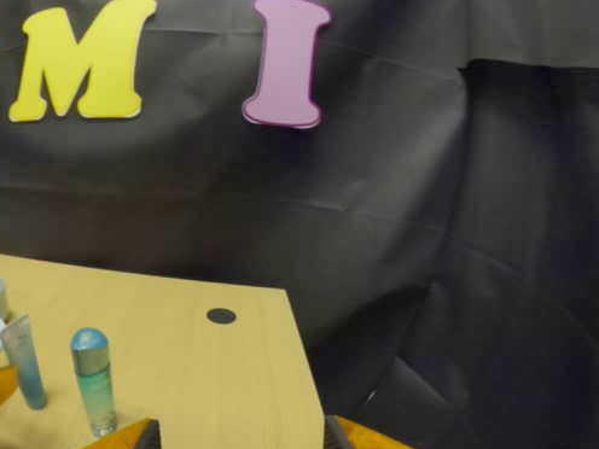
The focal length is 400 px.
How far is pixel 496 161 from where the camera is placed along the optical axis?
2.922ft

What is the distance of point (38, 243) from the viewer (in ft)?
2.64

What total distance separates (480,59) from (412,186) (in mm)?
462

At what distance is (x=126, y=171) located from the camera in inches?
31.68

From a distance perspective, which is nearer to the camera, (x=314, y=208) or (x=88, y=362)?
(x=88, y=362)

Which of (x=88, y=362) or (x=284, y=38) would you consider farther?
(x=284, y=38)

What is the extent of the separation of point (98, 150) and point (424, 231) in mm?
824

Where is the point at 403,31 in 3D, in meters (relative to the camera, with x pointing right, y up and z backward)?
(0.277, 0.550, -0.863)

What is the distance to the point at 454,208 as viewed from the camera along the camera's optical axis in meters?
1.02

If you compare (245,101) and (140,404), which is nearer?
(140,404)

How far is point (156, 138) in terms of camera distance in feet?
2.62

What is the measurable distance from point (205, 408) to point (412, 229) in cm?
74.7

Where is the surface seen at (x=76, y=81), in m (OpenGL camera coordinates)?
(-0.470, 0.389, -0.738)

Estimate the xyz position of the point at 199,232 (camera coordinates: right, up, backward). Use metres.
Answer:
(-0.222, -0.016, -0.876)

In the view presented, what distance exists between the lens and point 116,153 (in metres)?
0.79

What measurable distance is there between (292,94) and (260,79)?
79mm

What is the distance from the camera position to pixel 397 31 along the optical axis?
0.86 meters

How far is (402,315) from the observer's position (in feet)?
3.51

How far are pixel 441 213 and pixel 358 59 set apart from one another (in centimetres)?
48.4

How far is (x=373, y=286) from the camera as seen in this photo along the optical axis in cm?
101.8

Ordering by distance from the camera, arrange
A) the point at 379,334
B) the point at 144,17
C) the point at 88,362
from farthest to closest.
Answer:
the point at 379,334
the point at 144,17
the point at 88,362

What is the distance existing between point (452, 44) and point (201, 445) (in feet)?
3.68

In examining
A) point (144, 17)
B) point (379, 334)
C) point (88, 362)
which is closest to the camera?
point (88, 362)
